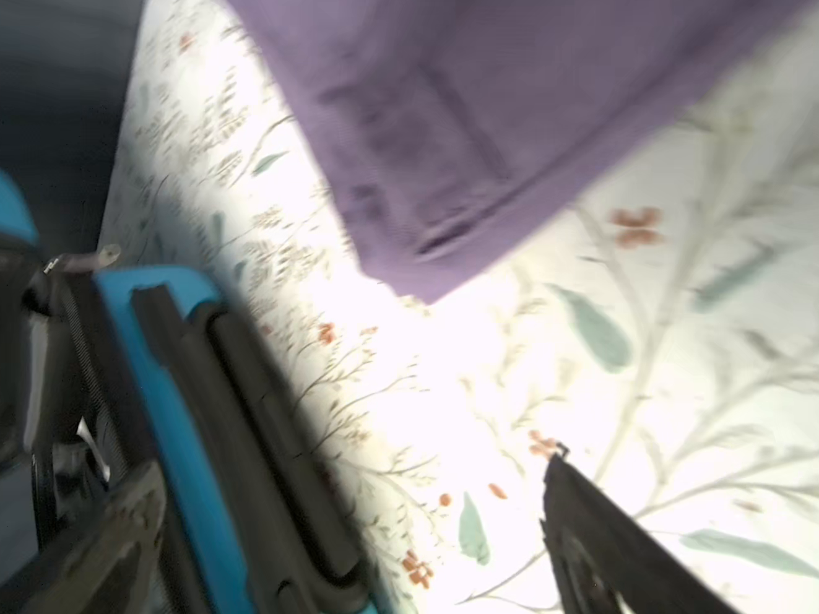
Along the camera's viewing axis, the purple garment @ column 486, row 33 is 5 inches out.
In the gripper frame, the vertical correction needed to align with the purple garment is 3 inches up.
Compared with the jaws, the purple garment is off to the right.
